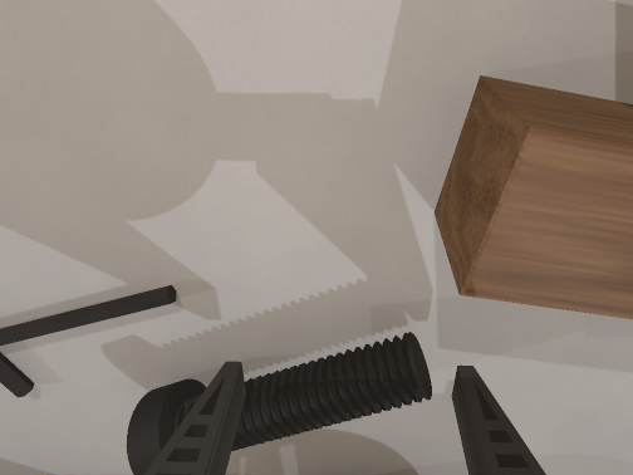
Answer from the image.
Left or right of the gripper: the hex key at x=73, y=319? Left
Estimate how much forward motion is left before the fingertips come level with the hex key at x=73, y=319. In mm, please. About 12 millimeters
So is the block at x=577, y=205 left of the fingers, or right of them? Right
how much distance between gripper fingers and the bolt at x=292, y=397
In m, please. About 0.018 meters
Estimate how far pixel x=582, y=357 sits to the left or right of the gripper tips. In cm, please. Right by 8.1 centimeters
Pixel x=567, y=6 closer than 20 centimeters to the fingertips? Yep
